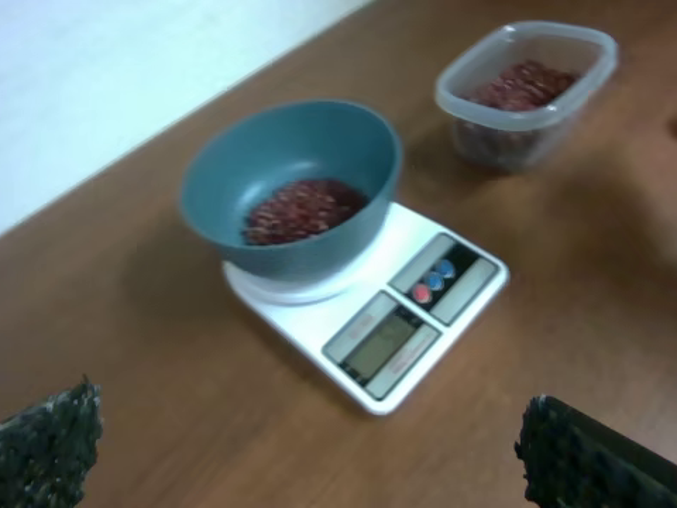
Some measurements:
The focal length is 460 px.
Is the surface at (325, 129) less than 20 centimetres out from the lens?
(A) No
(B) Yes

A

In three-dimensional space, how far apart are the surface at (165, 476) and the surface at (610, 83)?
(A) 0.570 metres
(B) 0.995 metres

A

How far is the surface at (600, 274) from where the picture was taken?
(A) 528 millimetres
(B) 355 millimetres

B

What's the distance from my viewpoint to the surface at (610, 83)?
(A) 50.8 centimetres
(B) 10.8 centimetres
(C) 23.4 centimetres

A

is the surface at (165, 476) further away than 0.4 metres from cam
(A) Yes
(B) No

B

